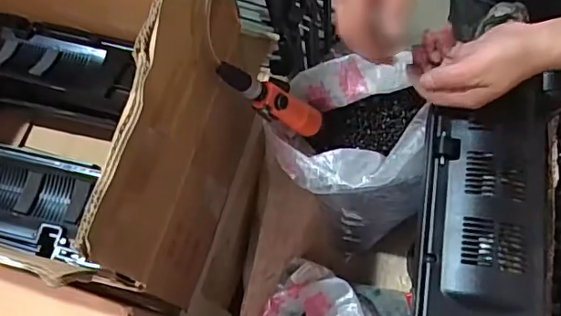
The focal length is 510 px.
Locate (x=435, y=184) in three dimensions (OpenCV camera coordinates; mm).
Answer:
(159, 28, 528)

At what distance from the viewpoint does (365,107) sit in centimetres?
77.1

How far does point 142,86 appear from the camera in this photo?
443 millimetres

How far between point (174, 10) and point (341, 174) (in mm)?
272

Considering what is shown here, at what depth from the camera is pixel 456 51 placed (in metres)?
0.545

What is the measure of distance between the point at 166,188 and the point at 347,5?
269mm

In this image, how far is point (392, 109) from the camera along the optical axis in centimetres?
75.8

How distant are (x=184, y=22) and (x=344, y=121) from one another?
0.334 meters

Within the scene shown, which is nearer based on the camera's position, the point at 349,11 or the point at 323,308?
the point at 349,11

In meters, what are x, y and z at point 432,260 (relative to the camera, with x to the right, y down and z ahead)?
(0.147, 0.099, 0.497)

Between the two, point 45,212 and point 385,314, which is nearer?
point 45,212

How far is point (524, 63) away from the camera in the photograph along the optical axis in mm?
475

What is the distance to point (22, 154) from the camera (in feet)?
2.381

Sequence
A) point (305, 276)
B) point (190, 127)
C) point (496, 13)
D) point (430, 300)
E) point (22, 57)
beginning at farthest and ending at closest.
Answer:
point (22, 57), point (305, 276), point (496, 13), point (190, 127), point (430, 300)

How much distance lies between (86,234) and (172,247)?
0.219 m

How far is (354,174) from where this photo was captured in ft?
2.065

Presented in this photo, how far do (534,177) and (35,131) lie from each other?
0.814 meters

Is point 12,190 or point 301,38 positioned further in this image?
point 301,38

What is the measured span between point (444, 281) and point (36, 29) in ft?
2.445

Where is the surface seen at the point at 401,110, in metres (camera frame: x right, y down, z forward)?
(0.177, -0.070, 0.753)

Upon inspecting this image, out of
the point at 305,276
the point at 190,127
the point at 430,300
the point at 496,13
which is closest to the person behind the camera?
the point at 430,300

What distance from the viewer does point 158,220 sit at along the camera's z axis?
1.791 ft

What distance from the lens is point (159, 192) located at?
537 mm
